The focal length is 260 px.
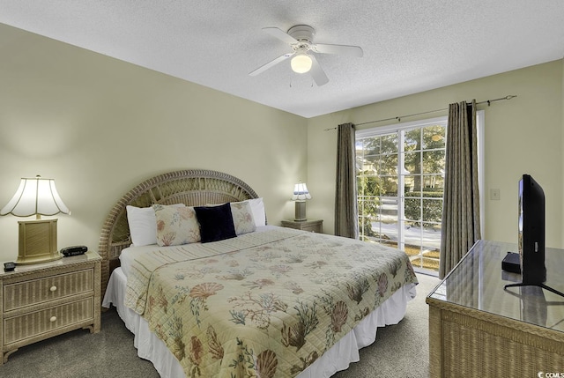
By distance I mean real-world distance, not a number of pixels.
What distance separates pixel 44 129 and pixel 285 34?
2.33 m

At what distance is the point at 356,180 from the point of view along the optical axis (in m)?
4.40

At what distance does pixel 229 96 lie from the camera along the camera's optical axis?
12.5 ft

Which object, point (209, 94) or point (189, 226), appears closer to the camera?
point (189, 226)

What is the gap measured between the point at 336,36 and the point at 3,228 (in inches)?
130

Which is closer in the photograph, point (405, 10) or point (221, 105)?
point (405, 10)

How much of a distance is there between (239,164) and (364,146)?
2117mm

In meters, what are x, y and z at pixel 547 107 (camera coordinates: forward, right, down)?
(2.81, 2.86, -0.87)

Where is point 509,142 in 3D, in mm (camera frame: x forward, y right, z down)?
(3041, 2647, -543)

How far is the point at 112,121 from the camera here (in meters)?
2.78

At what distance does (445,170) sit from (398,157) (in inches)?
29.1

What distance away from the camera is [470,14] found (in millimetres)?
2012

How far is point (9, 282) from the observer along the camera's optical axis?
1.86 meters

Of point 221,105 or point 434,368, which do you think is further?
point 221,105

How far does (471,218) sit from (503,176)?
605 mm

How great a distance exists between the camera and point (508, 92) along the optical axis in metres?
3.04

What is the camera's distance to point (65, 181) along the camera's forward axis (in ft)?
8.20

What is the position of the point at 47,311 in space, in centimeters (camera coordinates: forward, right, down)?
(201, -181, 94)

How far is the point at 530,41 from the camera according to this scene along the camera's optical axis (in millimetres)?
2406

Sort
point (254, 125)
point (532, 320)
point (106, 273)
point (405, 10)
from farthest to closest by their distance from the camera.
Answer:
point (254, 125), point (106, 273), point (405, 10), point (532, 320)

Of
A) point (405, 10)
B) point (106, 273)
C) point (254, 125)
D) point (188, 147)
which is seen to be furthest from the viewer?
point (254, 125)

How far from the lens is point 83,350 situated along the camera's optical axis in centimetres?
202

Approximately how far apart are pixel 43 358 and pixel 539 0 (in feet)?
14.6
